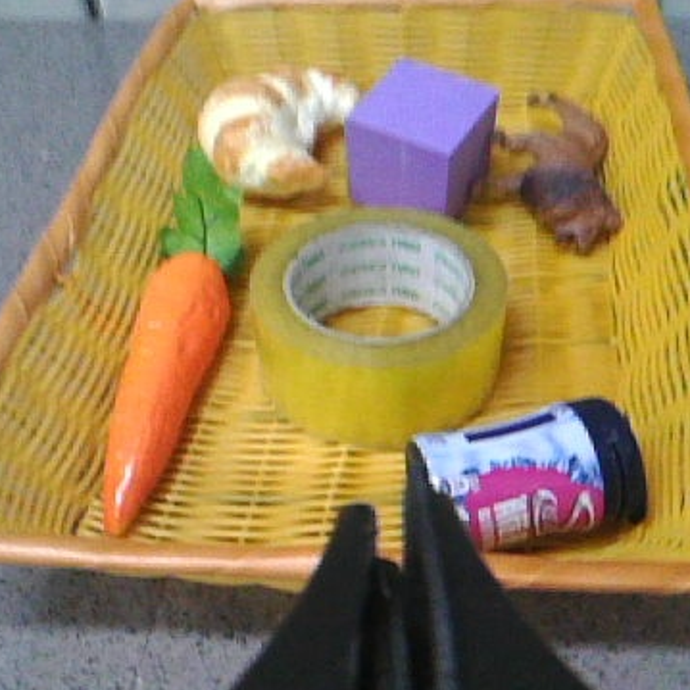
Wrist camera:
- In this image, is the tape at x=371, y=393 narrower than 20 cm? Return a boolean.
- True
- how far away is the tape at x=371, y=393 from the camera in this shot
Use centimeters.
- Depth: 37.2 cm.
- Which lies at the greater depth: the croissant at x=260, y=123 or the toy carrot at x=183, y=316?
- The croissant is the more distant one.
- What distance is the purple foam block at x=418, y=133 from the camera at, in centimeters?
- Roughly 46.3 cm from the viewpoint.
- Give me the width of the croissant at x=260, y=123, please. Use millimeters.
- Probably around 61 mm.
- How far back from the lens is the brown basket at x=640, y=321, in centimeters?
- That's 42.1 cm.
